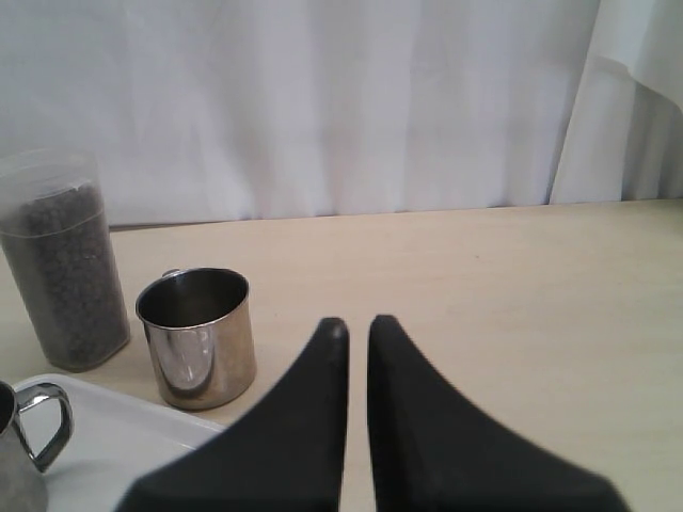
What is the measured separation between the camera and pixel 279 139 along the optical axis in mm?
675

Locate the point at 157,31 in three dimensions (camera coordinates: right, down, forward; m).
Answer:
(-0.211, -0.235, 0.609)

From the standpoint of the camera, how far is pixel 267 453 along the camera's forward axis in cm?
6.3

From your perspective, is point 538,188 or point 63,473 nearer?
point 63,473

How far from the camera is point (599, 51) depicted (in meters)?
0.65

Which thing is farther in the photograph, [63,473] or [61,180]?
[61,180]

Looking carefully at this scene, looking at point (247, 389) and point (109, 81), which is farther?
point (109, 81)

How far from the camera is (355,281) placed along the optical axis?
571 millimetres

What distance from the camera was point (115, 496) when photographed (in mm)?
338

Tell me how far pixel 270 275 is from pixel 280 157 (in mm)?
178

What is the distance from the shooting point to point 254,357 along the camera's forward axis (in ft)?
1.43

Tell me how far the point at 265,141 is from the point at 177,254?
0.588 feet

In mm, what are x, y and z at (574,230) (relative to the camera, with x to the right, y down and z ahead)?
(299, -6, 676)

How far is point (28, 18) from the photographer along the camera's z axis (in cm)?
59.3

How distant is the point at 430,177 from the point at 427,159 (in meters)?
0.03

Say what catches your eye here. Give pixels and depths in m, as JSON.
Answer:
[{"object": "table mug", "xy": [197, 337], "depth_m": 0.371}]

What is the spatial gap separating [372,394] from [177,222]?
0.66 m

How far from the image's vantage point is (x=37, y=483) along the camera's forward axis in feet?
1.08
